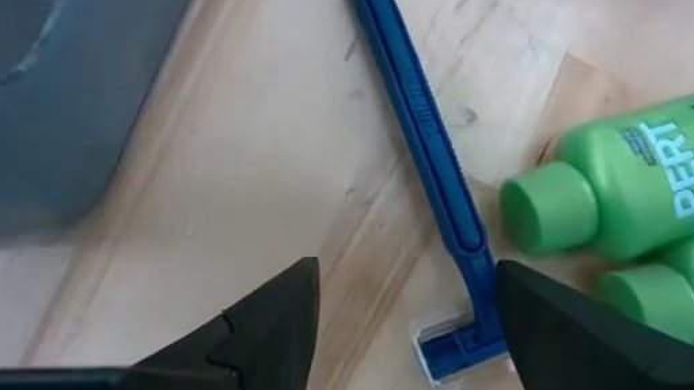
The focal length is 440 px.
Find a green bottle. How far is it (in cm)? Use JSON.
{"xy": [662, 170], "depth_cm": 10.4}
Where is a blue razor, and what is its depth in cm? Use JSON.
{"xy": [454, 347], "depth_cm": 11.6}
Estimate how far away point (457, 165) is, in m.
0.112
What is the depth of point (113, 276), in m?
0.110
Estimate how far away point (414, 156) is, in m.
0.114
